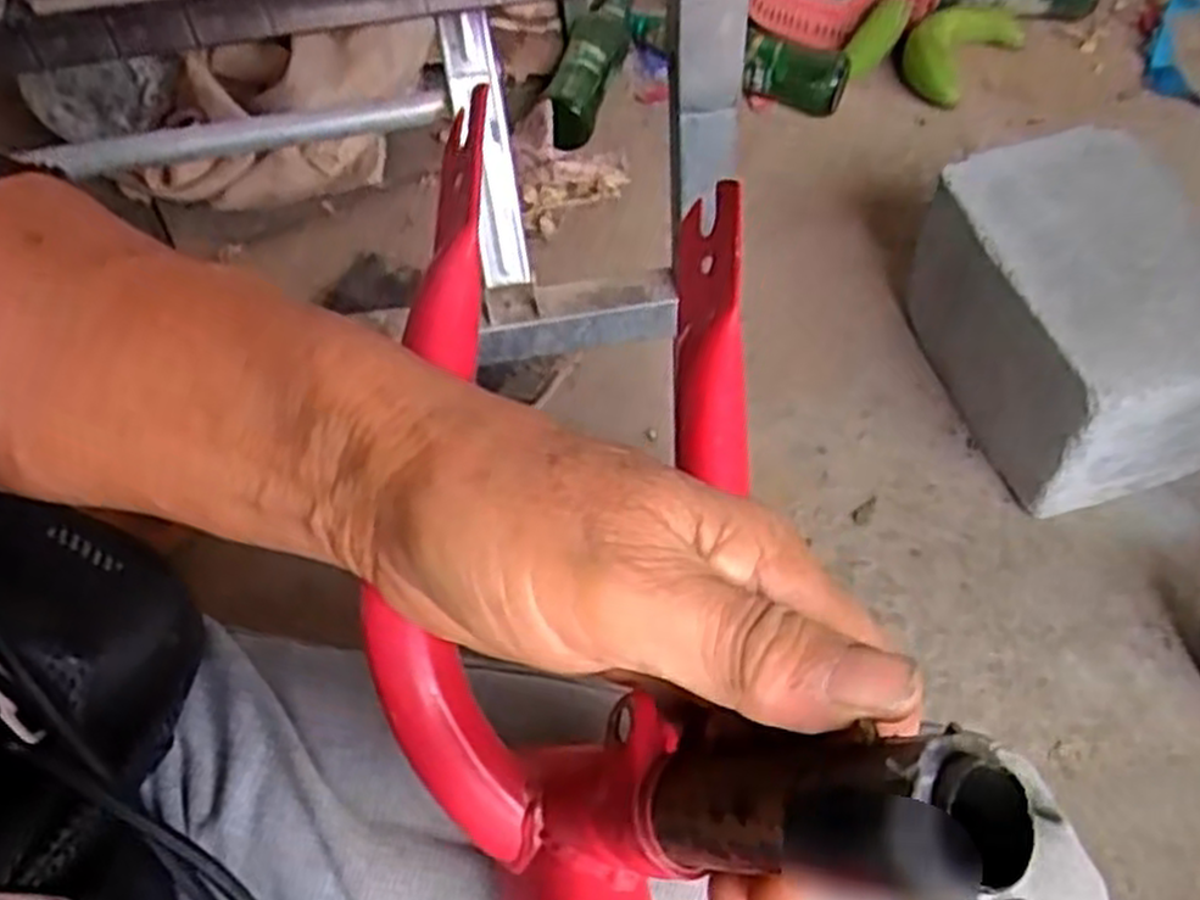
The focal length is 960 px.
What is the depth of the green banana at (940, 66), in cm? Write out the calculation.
Edges: (912, 94), (1006, 9)
Physical size ~ 14.0 cm
Size in the image = sqrt((1006 - 912)**2 + (94 - 9)**2) = 127 px
Distance = focal length * physical size / size in the image = 960 * 14.0 / 127 = 105.8 cm
